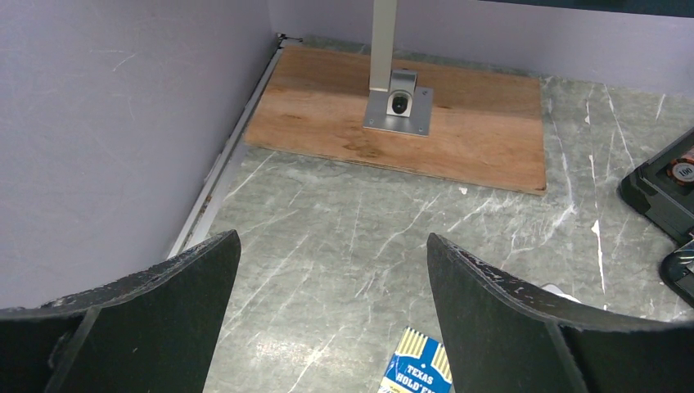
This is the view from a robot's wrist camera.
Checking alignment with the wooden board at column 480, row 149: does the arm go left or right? Right for the wooden board at column 480, row 149.
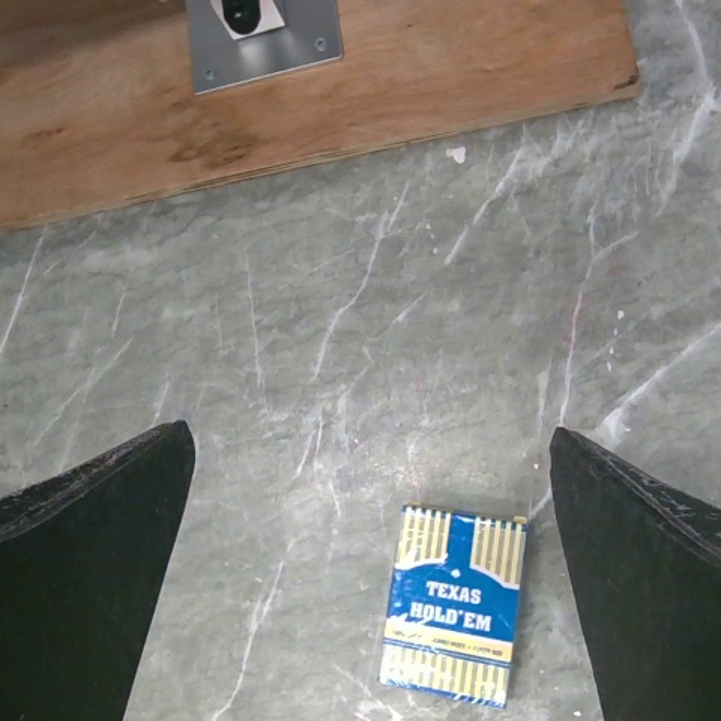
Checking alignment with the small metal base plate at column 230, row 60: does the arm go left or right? Left for the small metal base plate at column 230, row 60.
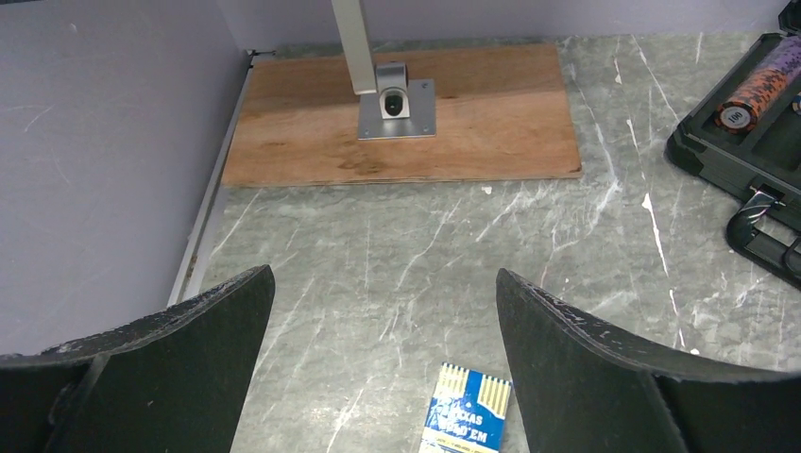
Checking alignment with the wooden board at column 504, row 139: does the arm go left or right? Right for the wooden board at column 504, row 139.
